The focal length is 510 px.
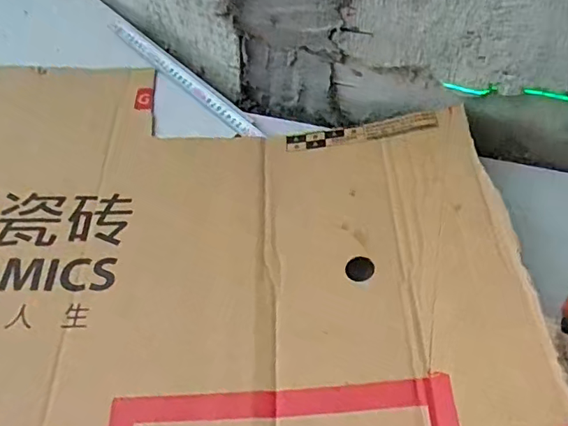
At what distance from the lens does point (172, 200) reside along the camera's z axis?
1.988 feet

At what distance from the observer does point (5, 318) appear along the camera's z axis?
52.0 centimetres

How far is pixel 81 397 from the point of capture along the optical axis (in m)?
0.478

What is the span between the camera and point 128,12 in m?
0.793

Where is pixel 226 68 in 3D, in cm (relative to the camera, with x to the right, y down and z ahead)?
(-7.8, -19.5, 68.7)

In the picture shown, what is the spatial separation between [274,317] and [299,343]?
3.7 cm

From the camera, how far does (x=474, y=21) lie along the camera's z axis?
0.512m

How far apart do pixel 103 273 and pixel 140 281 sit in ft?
0.140

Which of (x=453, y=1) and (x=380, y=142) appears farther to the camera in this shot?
(x=380, y=142)

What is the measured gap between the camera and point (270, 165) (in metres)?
0.626

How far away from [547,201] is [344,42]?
310mm

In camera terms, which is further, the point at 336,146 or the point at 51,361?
the point at 336,146

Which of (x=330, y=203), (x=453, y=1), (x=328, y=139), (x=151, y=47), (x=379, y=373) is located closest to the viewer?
(x=379, y=373)

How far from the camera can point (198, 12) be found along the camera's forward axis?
64.7 cm

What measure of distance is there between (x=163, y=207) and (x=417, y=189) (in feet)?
0.957

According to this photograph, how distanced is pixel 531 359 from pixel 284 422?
210 mm

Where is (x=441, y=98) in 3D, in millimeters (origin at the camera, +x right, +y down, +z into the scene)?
(190, -138, 619)

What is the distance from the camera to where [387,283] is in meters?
0.501

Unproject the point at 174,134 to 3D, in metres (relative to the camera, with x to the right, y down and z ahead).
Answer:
(-0.144, -0.103, 0.671)

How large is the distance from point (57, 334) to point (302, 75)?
41.6cm

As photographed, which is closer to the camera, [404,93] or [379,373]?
[379,373]

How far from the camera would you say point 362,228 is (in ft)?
1.798

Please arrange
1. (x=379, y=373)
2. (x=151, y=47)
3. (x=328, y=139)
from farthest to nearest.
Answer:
(x=151, y=47), (x=328, y=139), (x=379, y=373)
